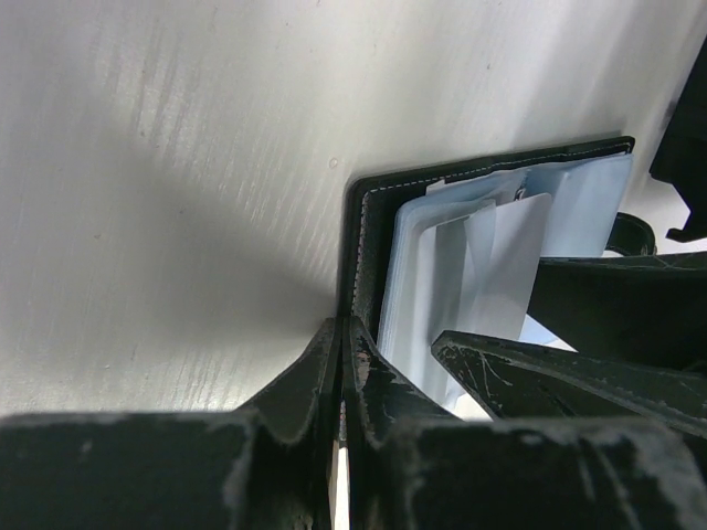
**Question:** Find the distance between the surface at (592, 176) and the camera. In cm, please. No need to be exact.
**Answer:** 19 cm from the camera.

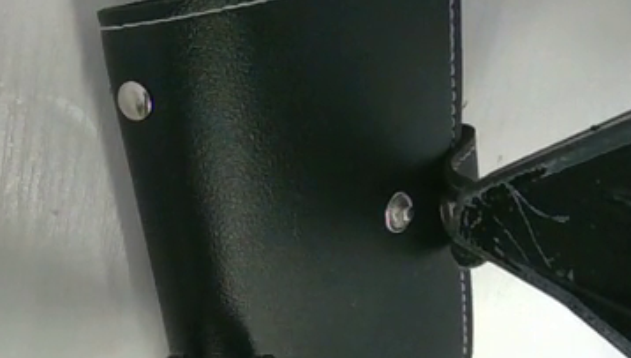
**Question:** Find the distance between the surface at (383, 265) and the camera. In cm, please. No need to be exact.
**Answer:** 17 cm from the camera.

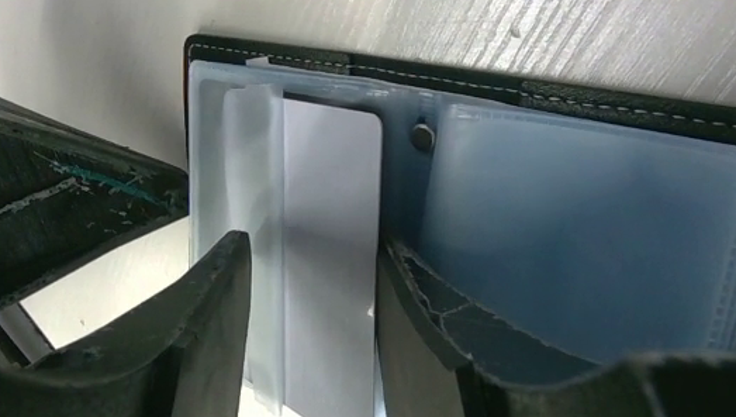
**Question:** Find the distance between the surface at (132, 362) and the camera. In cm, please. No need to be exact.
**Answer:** 7 cm from the camera.

